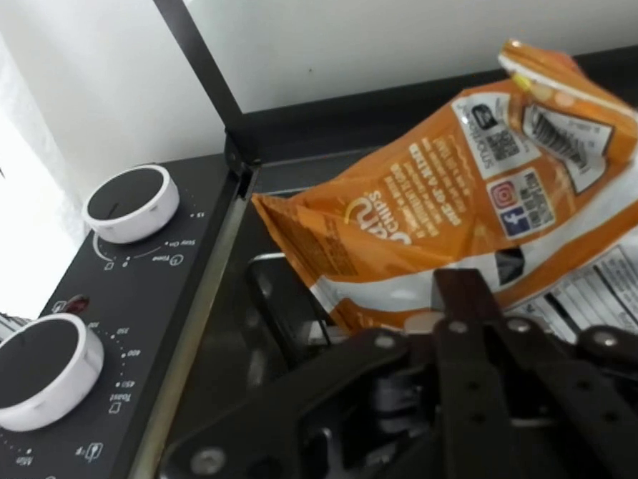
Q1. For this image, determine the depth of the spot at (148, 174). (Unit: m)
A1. 0.261

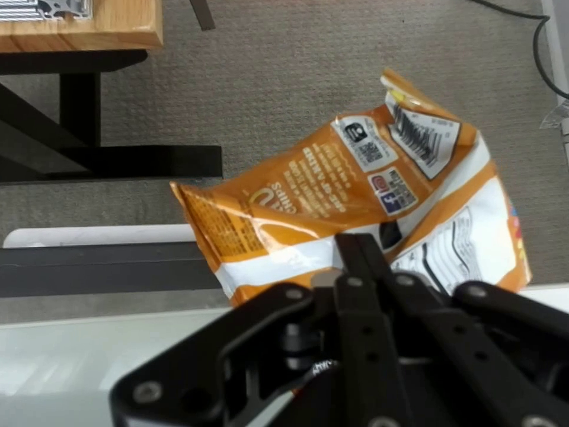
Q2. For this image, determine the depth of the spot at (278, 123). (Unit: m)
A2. 1.108

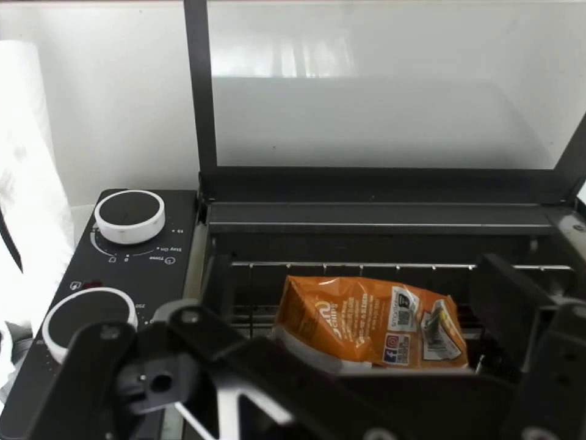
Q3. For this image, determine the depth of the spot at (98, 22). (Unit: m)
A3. 0.288

